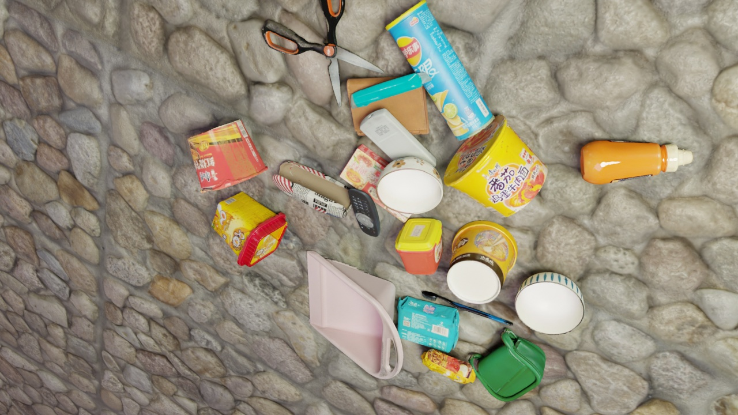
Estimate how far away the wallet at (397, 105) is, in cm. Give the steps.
Endpoints: (350, 105), (426, 105)
Actual span ≈ 13.0 cm
Span in pixels = 426 - 350 = 76 px
Focal length ≈ 530 px
Distance from the camera = focal length × actual span / span in pixels = 530 × 13.0 / 76 = 90.7 cm
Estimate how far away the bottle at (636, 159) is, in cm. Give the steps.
Endpoints: (579, 161), (692, 161)
Actual span ≈ 16.7 cm
Span in pixels = 692 - 579 = 113 px
Distance from the camera = focal length × actual span / span in pixels = 530 × 16.7 / 113 = 78.3 cm
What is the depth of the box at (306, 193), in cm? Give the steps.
Endpoints: (274, 174), (348, 211)
Actual span ≈ 15.9 cm
Span in pixels = √((348 - 274)² + (211 - 174)²) = 83 px
Distance from the camera = focal length × actual span / span in pixels = 530 × 15.9 / 83 = 101.5 cm
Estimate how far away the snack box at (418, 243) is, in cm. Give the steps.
Endpoints: (418, 218), (418, 274)
Actual span ≈ 10.5 cm
Span in pixels = 274 - 218 = 56 px
Distance from the camera = focal length × actual span / span in pixels = 530 × 10.5 / 56 = 99.4 cm
